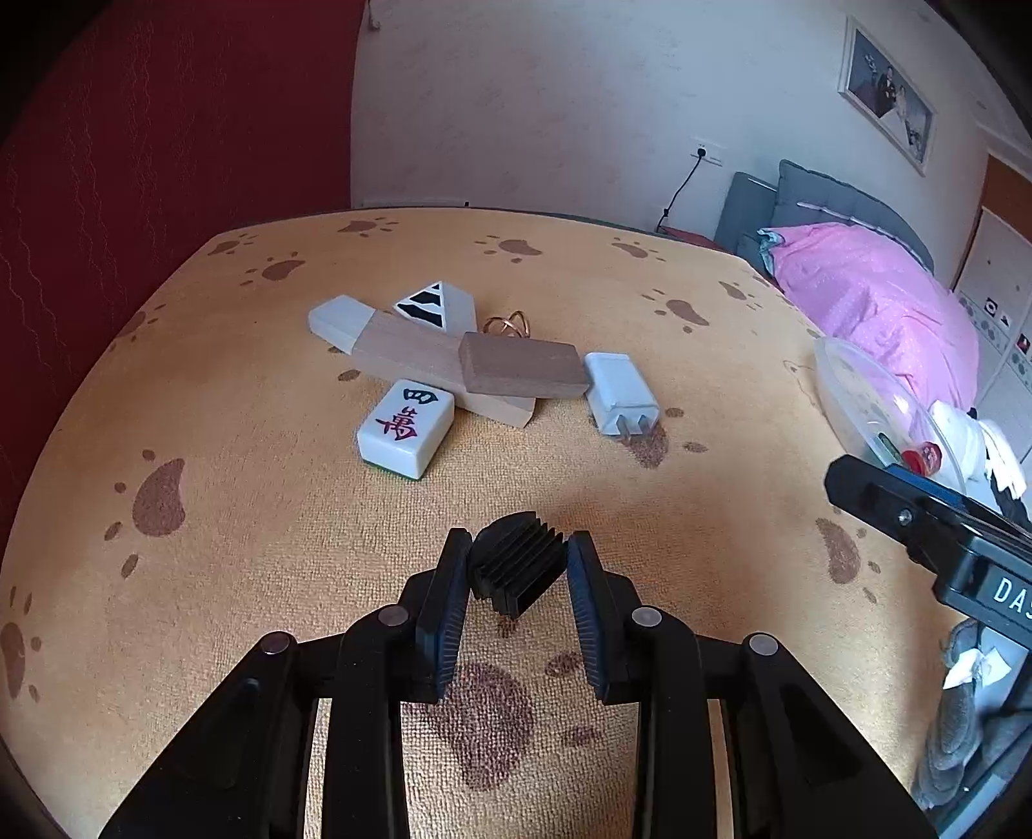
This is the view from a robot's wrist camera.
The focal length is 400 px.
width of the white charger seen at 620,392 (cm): 3
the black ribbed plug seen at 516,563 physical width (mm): 31
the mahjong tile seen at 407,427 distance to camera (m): 0.16
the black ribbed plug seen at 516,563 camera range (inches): 4
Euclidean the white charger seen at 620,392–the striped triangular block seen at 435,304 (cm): 11
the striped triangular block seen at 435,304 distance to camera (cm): 20
